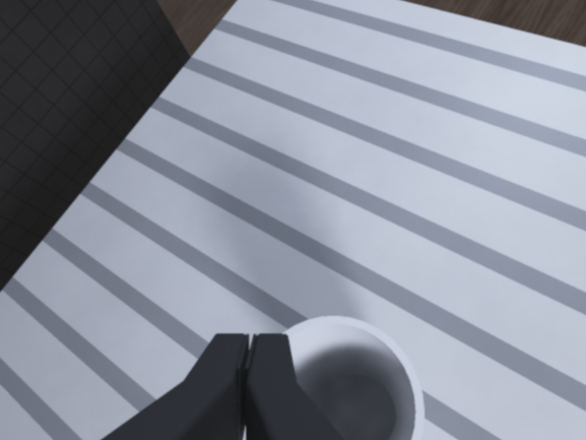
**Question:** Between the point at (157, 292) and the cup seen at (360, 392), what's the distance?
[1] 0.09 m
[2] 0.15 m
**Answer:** [2]

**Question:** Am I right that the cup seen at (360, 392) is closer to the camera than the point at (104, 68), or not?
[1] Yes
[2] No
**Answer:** [1]

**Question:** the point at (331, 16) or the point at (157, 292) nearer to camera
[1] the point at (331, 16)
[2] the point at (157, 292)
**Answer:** [2]

